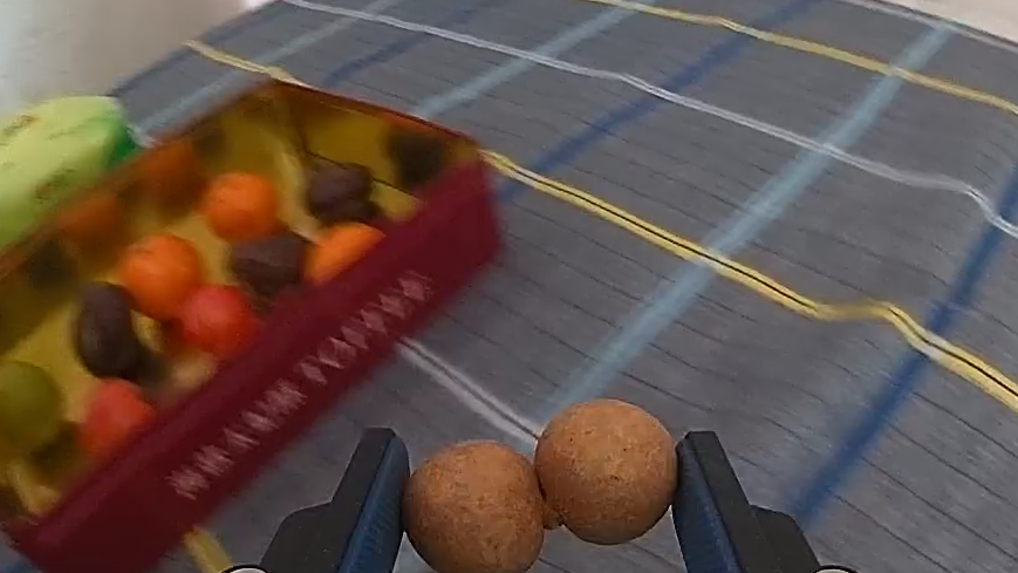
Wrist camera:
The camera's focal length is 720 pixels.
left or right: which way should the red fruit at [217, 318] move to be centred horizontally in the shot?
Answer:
Right
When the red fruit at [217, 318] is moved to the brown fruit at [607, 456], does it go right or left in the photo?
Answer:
Right
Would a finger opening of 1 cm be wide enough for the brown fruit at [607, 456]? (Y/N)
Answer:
N
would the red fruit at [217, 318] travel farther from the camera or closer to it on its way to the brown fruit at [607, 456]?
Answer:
Closer
